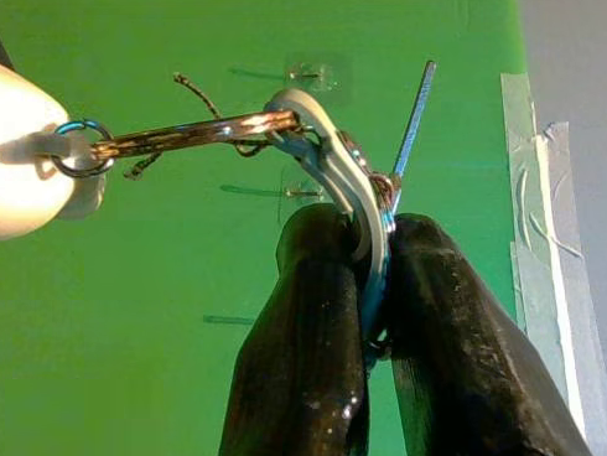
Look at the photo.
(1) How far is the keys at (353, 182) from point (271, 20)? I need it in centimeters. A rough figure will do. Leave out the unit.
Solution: 39
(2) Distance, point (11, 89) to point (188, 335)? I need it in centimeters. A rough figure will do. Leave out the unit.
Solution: 27
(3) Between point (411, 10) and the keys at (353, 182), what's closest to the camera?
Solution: keys at (353, 182)
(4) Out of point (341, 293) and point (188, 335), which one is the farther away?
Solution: point (188, 335)
